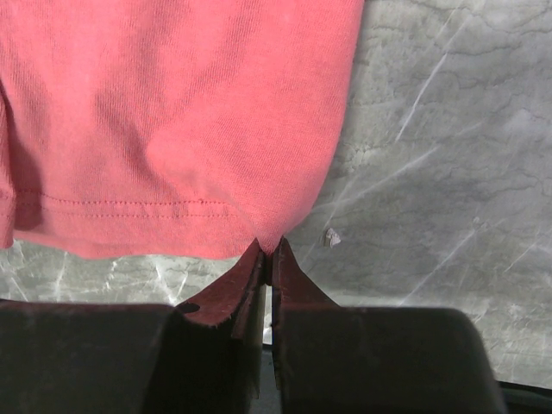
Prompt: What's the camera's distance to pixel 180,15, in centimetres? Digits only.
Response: 11.2

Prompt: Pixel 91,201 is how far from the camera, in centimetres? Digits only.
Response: 14.5

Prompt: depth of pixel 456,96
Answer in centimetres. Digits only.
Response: 11.4

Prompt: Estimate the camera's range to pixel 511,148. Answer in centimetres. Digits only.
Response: 11.9

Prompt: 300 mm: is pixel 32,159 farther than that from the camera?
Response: No

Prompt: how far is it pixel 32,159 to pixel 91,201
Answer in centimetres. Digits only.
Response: 2.9

